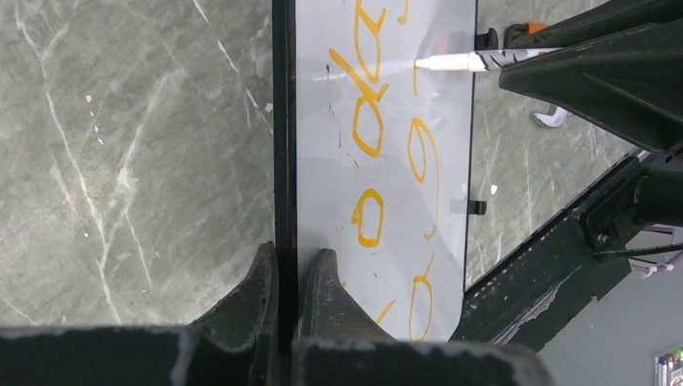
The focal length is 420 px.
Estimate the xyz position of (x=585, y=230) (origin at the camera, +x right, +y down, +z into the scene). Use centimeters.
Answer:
(27.8, 4.4, 48.5)

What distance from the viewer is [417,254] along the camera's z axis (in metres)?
0.246

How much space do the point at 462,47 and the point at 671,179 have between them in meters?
0.327

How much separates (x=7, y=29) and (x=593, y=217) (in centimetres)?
56.3

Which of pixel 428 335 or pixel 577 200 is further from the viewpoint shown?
pixel 577 200

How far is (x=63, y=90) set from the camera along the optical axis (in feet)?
0.887

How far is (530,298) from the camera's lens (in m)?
0.462

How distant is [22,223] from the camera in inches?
10.44

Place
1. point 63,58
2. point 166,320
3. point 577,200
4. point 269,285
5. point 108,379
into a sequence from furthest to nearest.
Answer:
1. point 577,200
2. point 166,320
3. point 63,58
4. point 269,285
5. point 108,379

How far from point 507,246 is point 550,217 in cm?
6.7

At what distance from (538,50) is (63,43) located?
28.8 centimetres

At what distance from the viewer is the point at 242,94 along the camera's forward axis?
32.0 cm

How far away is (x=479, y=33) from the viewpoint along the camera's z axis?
408 mm

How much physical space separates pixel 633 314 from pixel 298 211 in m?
0.583

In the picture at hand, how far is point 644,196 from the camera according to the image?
0.495 metres

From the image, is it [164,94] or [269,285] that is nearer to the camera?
[269,285]

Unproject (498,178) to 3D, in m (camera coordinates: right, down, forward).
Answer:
(0.160, -0.015, 0.433)

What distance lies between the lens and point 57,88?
268mm

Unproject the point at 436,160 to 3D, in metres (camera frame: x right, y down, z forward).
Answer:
(0.060, -0.020, 0.271)

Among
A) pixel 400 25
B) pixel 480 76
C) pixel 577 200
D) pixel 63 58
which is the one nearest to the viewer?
pixel 400 25

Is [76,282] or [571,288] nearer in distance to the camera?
[76,282]

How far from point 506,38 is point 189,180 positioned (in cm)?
32.7

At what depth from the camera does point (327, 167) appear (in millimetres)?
144
